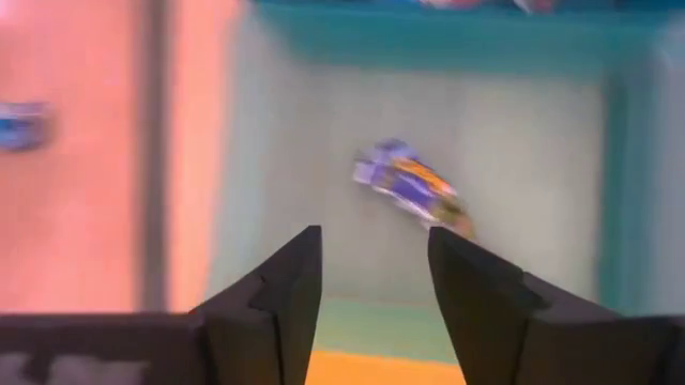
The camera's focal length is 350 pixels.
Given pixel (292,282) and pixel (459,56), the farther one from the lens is pixel (459,56).
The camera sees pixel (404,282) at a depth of 243 mm.
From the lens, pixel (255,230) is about 252 mm away.
